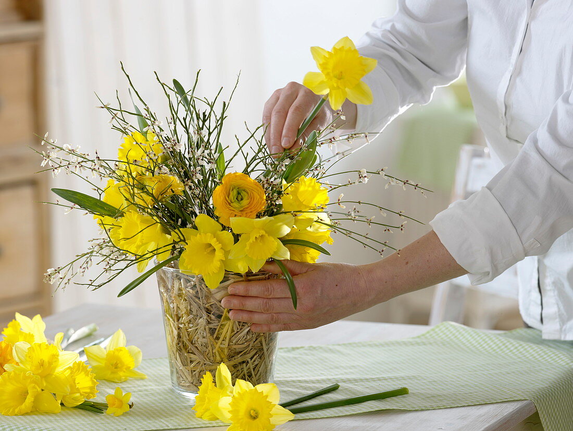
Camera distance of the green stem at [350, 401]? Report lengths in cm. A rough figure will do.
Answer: 138
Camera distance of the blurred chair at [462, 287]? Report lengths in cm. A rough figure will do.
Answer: 220
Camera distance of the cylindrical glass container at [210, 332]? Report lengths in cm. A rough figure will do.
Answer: 134
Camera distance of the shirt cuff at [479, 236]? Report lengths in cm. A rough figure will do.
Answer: 136
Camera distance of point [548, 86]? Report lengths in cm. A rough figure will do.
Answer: 153
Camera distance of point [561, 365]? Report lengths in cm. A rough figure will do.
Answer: 153
